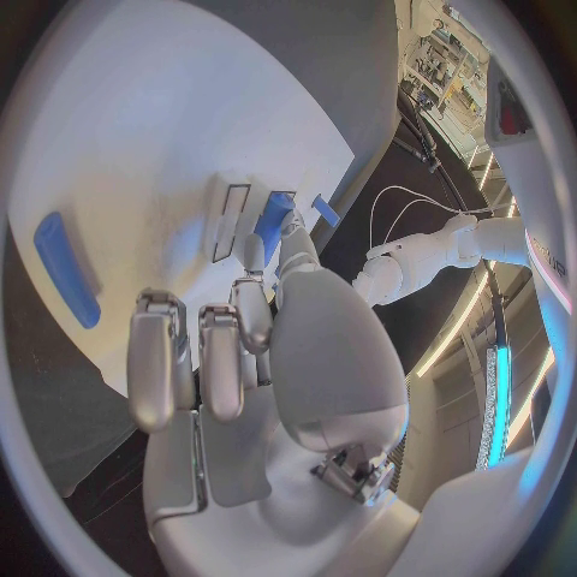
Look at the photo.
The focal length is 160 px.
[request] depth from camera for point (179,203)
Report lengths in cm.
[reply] Around 7.9 centimeters.
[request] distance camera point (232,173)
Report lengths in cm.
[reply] Around 9.6 centimeters.
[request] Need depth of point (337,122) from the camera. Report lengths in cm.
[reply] Around 14.4 centimeters.
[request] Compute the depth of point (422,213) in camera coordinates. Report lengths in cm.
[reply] Around 49.4 centimeters.
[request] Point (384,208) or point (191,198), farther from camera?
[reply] Point (384,208).
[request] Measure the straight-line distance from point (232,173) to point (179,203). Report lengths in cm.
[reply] Around 3.9 centimeters.
